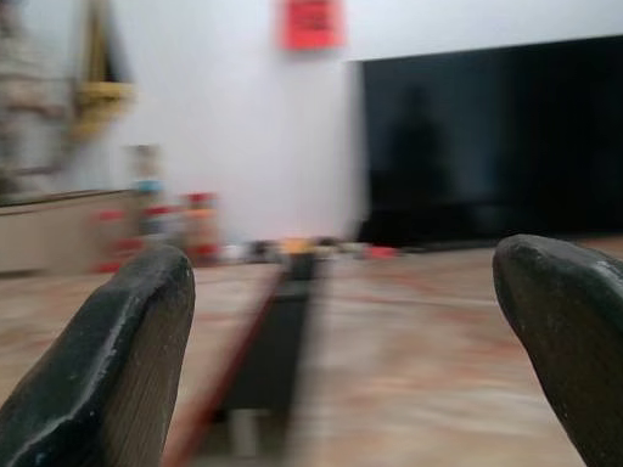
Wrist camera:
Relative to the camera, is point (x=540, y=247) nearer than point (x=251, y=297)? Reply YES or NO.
YES.
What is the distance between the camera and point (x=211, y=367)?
Roughly 20.4 inches.
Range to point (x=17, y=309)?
Roughly 33.1 inches.
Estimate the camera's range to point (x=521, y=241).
Roughly 3.8 inches.
